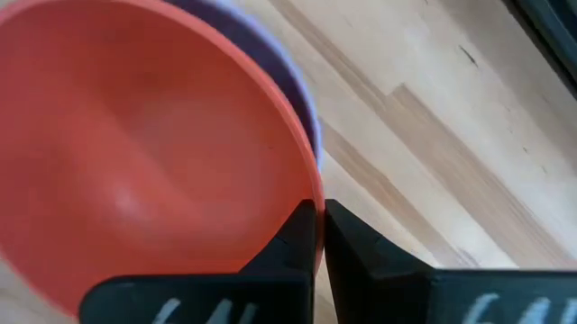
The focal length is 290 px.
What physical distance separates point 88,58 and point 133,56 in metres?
0.019

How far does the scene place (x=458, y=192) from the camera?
221 mm

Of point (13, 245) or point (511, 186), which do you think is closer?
point (13, 245)

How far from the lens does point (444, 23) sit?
0.179m

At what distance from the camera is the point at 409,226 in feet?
0.775

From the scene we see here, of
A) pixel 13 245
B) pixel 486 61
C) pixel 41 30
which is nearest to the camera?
pixel 41 30

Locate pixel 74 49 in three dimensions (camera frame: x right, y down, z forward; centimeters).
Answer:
(-8.5, -4.4, 11.2)

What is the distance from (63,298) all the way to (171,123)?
0.096 m

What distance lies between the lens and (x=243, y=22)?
0.616 ft

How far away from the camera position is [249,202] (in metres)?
0.141

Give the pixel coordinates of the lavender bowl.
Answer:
[302,90]

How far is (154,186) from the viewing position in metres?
0.147

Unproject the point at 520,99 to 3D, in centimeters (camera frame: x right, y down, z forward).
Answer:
(15.1, -4.2, 19.2)

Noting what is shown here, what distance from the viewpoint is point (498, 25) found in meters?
0.177

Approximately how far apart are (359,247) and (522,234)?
236 mm

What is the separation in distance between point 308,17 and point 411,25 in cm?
6.5

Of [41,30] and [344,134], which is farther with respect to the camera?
[344,134]

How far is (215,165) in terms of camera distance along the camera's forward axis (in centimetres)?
14.0
